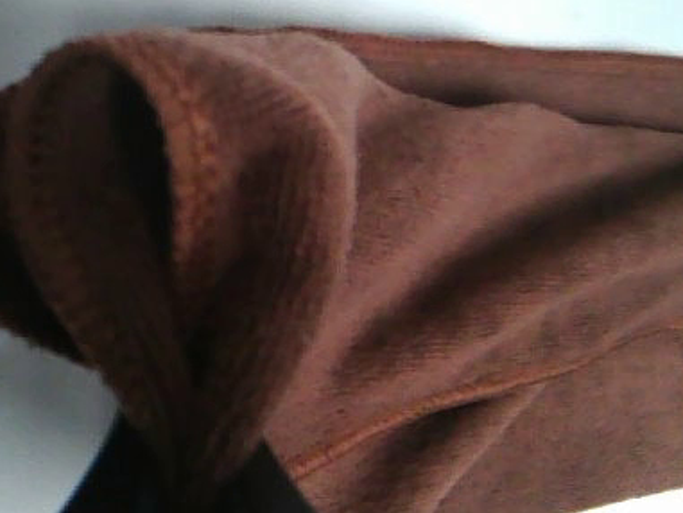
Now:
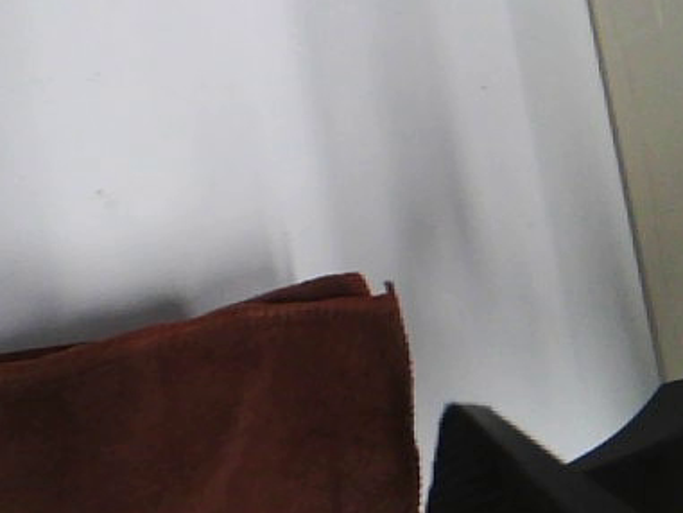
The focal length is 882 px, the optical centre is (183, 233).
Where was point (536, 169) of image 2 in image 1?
out of view
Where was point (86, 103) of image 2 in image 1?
out of view
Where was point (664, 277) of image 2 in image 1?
out of view
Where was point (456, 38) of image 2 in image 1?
out of view
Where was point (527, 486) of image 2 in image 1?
on the gripper
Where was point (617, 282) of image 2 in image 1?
out of view
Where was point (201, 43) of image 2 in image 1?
out of view
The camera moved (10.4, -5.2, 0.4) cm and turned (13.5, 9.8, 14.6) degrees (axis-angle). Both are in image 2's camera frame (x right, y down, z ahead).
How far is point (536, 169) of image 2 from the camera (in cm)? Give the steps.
Same point in image 1: out of view, so can't triangulate
Depth by eye ≈ 44.3 cm
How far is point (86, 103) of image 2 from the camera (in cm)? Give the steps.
Same point in image 1: out of view, so can't triangulate
Depth by eye ≈ 27.5 cm
